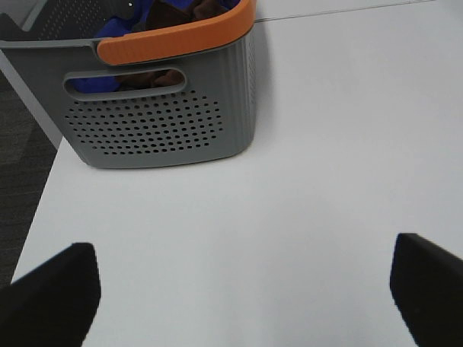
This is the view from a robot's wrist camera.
Query: The orange-rimmed grey basket located at 164,125 - right of the hand or not?
Result: no
Query: How far ahead, along the approach direction, is the orange-rimmed grey basket located at 164,125 from the gripper fingers (centimetres)?
Result: 31.0 cm
